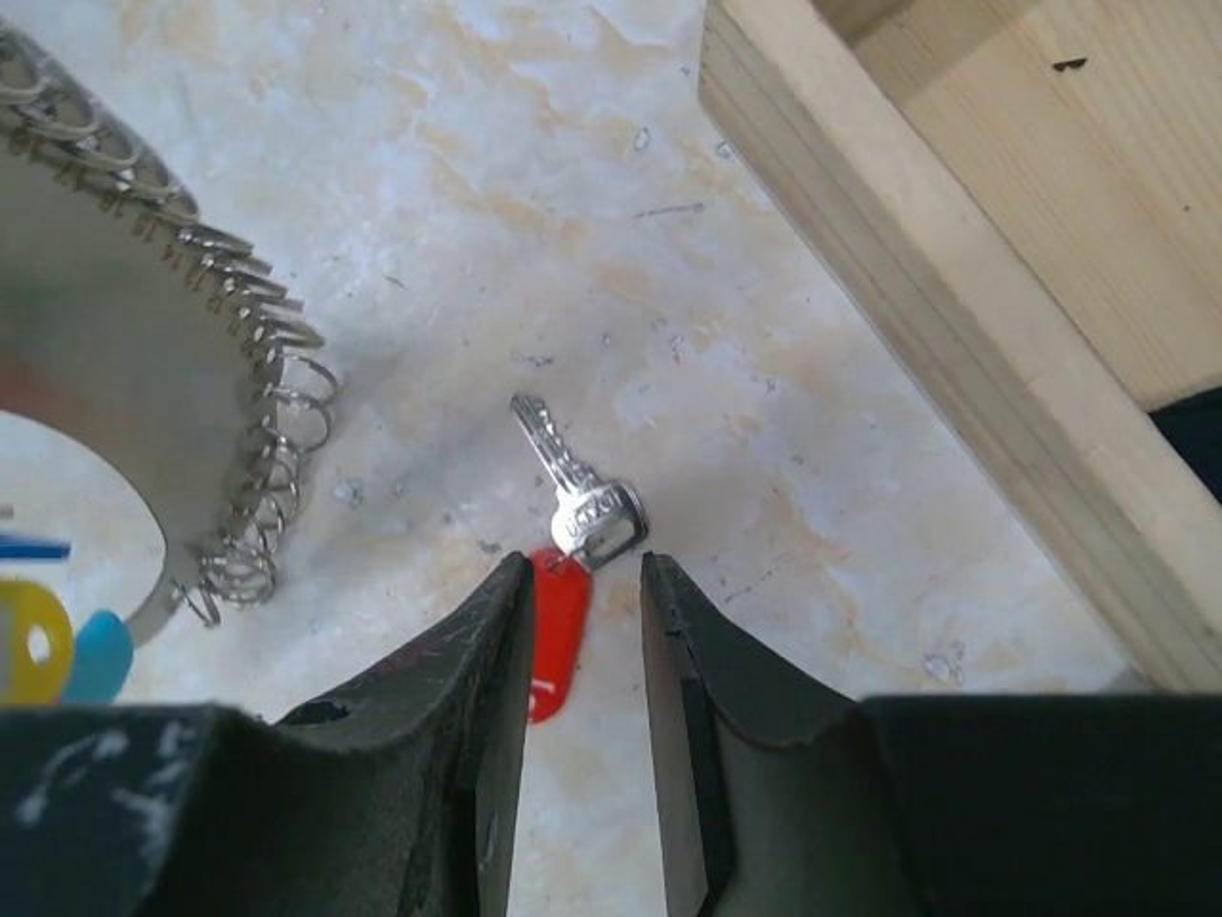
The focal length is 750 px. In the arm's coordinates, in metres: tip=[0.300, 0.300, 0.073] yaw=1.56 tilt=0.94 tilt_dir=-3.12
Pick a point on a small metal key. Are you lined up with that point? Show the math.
Small metal key: at (600, 524)
Where the gripper would land if lowered straight down: (605, 550)
Error right in the image ~ -0.002 m
Error up in the image ~ 0.007 m
Image right, in the arm's axes = (cos(yaw), sin(yaw)) = (cos(1.56), sin(1.56)) = (0.011, 1.000)
Image up, in the arm's axes = (-sin(yaw), cos(yaw)) = (-1.000, 0.011)
Move = error right * image right + error up * image up = -0.002 * (0.011, 1.000) + 0.007 * (-1.000, 0.011) = (-0.007, -0.002) m
Target = tip + move = (0.300, 0.300) + (-0.007, -0.002) = (0.293, 0.298) m
Length of the move = sqrt((-0.007)**2 + (-0.002)**2) = 0.007 m
Lined up (within 0.02 m)? 0.007 < 0.02, so yes
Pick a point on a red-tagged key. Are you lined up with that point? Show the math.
Red-tagged key: at (562, 581)
Where the gripper would land if lowered straight down: (605, 550)
Error right in the image ~ -0.013 m
Error up in the image ~ -0.009 m
Image right, in the arm's axes = (cos(yaw), sin(yaw)) = (cos(1.56), sin(1.56)) = (0.011, 1.000)
Image up, in the arm's axes = (-sin(yaw), cos(yaw)) = (-1.000, 0.011)
Move = error right * image right + error up * image up = -0.013 * (0.011, 1.000) + (-0.009) * (-1.000, 0.011) = (0.009, -0.013) m
Target = tip + move = (0.300, 0.300) + (0.009, -0.013) = (0.309, 0.287) m
Length of the move = sqrt(0.009**2 + (-0.013)**2) = 0.016 m
Lined up (within 0.02 m)? 0.016 < 0.02, so yes
